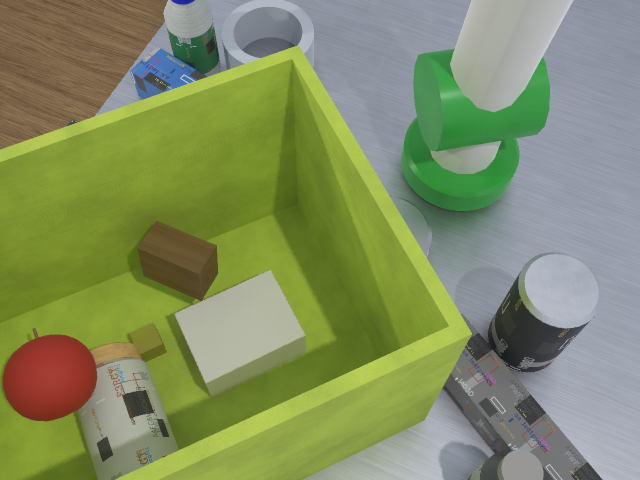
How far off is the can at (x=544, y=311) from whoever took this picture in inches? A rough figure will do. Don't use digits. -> twenty-two inches
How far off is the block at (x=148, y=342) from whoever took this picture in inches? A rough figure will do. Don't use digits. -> twenty-five inches
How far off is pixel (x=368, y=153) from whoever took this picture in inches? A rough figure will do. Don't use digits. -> thirty inches
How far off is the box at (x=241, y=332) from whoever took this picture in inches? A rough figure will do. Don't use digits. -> twenty-five inches
